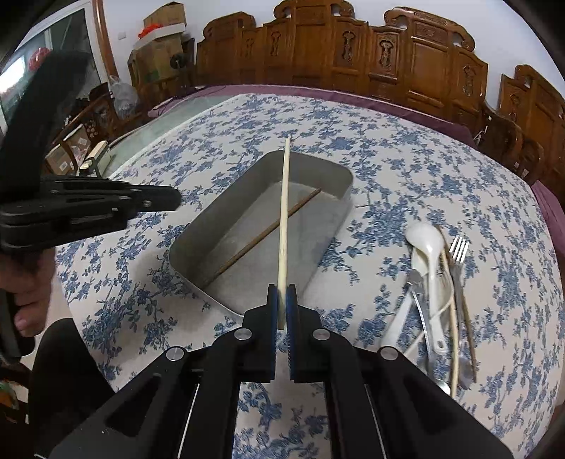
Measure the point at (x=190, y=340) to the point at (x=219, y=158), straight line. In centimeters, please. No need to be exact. 32 cm.
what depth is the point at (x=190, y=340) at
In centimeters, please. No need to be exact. 19 cm.
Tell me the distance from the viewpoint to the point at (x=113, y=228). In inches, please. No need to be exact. 4 in.
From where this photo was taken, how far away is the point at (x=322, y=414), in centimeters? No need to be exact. 14 cm.
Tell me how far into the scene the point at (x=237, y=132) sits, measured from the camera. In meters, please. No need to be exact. 0.45 m.
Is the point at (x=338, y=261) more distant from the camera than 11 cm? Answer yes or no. Yes.
